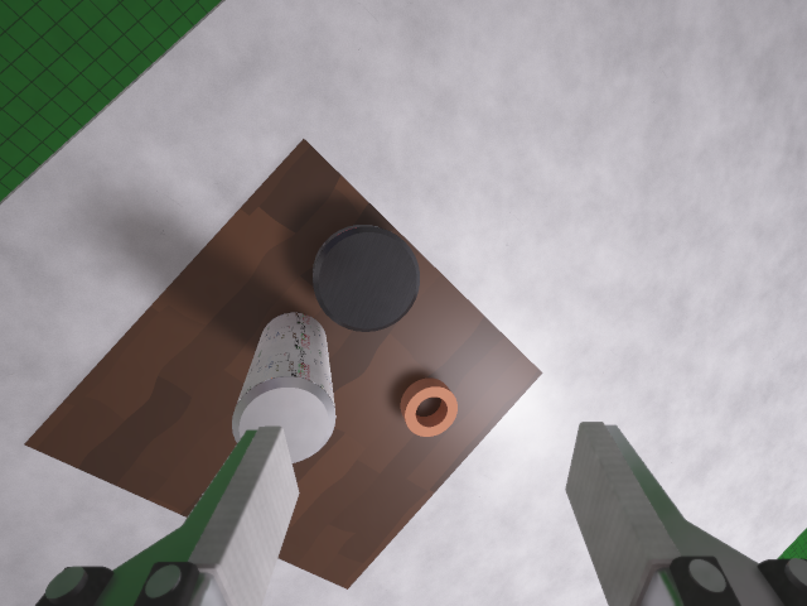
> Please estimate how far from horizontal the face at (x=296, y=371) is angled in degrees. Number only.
89
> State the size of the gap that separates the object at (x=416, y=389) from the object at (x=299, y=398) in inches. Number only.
3.5
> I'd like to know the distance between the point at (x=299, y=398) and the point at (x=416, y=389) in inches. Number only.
6.7
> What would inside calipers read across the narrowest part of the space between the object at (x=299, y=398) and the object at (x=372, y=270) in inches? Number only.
0.5
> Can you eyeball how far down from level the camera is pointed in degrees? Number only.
70
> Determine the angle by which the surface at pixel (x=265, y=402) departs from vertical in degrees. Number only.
90
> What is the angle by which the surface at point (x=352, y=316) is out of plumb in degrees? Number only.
90
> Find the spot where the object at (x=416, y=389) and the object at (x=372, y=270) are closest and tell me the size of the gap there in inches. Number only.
3.0
